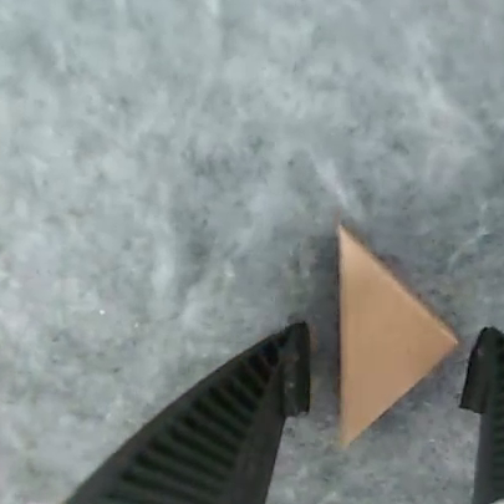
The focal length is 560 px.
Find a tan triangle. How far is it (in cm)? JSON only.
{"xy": [393, 341], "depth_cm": 11.8}
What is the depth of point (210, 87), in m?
0.111
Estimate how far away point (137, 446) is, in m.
0.087
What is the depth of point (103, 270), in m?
0.116
